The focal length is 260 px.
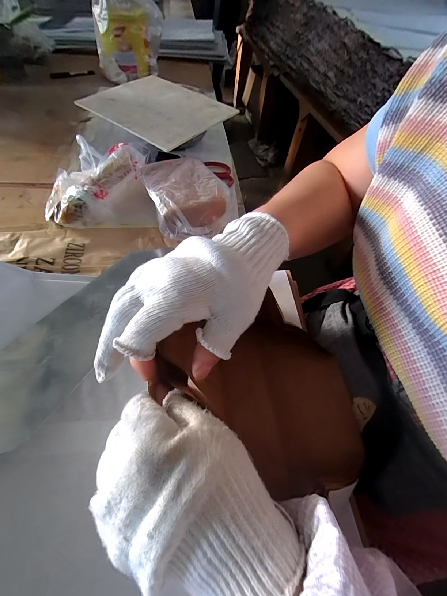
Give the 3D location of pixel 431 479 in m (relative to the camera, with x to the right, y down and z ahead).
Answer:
(0.179, 0.157, 0.238)

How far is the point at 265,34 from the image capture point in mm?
1460

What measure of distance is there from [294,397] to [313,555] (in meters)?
0.178

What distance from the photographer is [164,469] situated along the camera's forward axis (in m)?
0.133

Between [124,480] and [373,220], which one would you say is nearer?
[124,480]

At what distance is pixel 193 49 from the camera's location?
98.5 centimetres

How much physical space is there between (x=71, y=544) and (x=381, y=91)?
4.256 ft

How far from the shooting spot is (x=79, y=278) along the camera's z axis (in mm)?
350

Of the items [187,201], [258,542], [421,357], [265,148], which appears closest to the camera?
[258,542]

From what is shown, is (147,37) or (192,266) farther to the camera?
(147,37)

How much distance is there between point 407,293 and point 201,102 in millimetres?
614

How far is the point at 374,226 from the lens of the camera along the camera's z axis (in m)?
0.248

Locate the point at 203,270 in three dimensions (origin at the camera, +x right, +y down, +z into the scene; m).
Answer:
(-0.014, -0.019, 0.172)

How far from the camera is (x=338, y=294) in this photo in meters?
0.353

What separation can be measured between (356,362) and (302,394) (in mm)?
69

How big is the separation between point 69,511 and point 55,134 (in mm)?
783

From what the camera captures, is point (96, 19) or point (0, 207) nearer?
point (0, 207)

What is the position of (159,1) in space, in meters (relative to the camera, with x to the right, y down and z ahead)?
(-0.420, -1.924, 1.588)

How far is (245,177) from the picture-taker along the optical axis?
70.16 inches

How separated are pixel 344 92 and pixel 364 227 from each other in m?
1.110

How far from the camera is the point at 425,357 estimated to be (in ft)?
0.695

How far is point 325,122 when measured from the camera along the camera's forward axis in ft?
3.791

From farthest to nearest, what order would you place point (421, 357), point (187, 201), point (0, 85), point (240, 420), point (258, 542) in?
point (0, 85), point (187, 201), point (240, 420), point (421, 357), point (258, 542)
